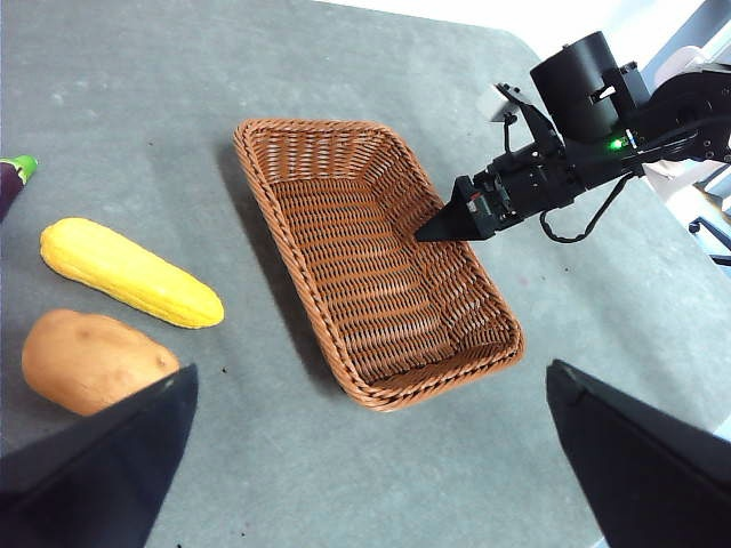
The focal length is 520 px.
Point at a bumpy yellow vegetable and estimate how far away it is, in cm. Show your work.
Position in the image: (80, 248)
Opposite edges: (121, 301), (144, 249)
Size in pixels = sqrt((144 - 121)^2 + (301 - 249)^2) = 57 px
Real size ≈ 4.1 cm
Distance from the camera = focal length * real size / size in pixels = 520 * 4.1 / 57 = 37.4 cm
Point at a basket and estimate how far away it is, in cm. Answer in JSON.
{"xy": [412, 322], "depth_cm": 49.6}
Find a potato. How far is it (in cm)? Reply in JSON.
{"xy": [85, 360], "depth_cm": 30.7}
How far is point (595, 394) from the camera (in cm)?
10.9
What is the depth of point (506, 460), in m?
0.460
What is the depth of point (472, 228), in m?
0.473
